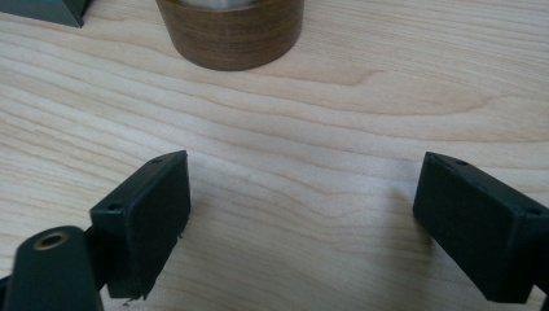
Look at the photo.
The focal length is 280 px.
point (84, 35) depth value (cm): 14.6
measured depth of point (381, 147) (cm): 11.4
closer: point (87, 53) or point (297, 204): point (297, 204)
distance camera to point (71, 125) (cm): 12.1
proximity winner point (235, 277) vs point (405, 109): point (235, 277)
